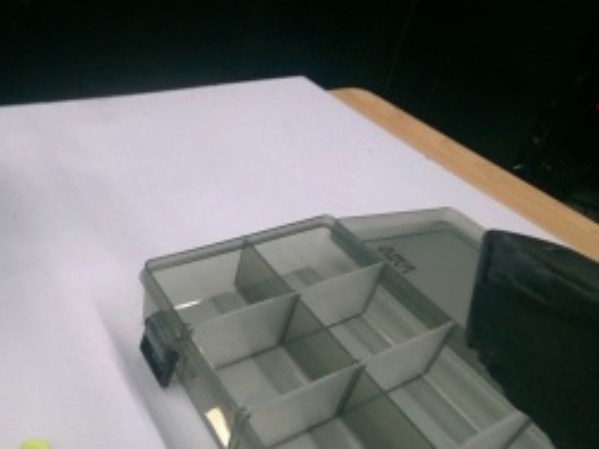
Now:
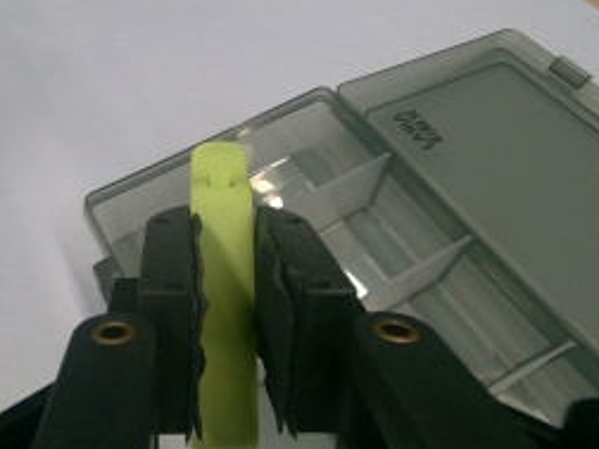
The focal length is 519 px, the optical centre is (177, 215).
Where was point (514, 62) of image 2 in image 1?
[457, 230]
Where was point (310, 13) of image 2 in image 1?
[301, 180]
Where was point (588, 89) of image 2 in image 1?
hidden
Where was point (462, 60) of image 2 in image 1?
[420, 222]
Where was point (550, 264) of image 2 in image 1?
hidden
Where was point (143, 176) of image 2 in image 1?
[191, 255]
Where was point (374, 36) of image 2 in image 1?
[351, 202]
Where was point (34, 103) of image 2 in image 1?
[77, 208]
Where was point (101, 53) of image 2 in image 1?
[135, 182]
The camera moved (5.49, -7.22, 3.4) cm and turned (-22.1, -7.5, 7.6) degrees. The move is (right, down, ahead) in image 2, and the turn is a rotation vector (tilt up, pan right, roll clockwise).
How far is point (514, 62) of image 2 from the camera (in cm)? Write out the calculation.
Match in image 1: (457, 230)
Lens distortion: small
Corrected for the turn = (457, 230) rotated by (22.1, 7.5, -7.6) degrees = (567, -38)
Shift in y = -38 - 62 = -100 px
Pixels from centre = -38 - 215 = -253 px
Depth = (focal length * move down - pixels from centre * move ahead) / shift = (519 * (-7.22) - (-253) * 3.4) / (-100) = (-3747.18 - (-860.2)) / (-100) = -2886.98 / (-100) = 28.9 cm
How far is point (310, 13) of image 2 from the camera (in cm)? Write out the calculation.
Match in image 1: (301, 180)
Lens distortion: small
Corrected for the turn = (301, 180) rotated by (22.1, 7.5, -7.6) degrees = (374, -69)
Shift in y = -69 - 13 = -82 px
Pixels from centre = -69 - 215 = -284 px
Depth = (focal length * move down - pixels from centre * move ahead) / shift = (519 * (-7.22) - (-284) * 3.4) / (-82) = (-3747.18 - (-965.6)) / (-82) = -2781.58 / (-82) = 33.9 cm
